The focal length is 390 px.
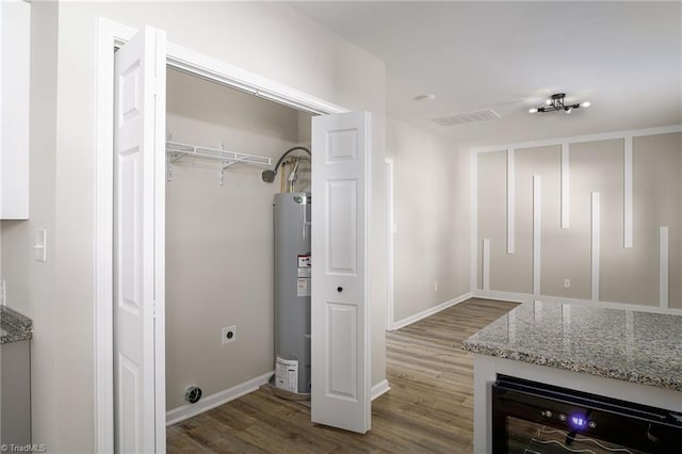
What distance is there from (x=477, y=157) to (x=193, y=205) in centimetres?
558

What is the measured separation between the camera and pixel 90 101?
4.87 feet

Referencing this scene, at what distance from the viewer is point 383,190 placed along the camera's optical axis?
10.5ft

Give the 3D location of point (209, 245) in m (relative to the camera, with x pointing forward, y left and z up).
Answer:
(2.91, 0.99, -0.14)

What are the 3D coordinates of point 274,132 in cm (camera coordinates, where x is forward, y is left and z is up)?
(343, 59, 84)

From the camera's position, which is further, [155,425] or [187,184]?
[187,184]

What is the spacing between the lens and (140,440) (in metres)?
1.29

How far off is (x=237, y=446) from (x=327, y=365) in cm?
72

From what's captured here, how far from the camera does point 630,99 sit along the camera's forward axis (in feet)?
13.6

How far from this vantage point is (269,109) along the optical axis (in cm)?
336

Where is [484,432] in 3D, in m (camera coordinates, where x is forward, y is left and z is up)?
(1.37, -0.51, -0.73)

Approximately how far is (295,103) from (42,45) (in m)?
1.28

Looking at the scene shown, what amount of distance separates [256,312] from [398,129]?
3046 millimetres

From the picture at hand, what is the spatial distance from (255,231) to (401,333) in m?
2.50

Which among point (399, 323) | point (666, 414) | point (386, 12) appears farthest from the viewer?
point (399, 323)

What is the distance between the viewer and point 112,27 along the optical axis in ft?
5.01

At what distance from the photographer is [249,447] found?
2.34 m

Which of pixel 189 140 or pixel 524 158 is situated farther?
pixel 524 158

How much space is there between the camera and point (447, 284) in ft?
20.6

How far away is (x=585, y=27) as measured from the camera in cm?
260

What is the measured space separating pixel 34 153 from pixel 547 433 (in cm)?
237

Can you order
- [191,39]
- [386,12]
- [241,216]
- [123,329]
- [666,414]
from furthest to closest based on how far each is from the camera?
1. [241,216]
2. [386,12]
3. [191,39]
4. [123,329]
5. [666,414]

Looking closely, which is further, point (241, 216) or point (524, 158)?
point (524, 158)
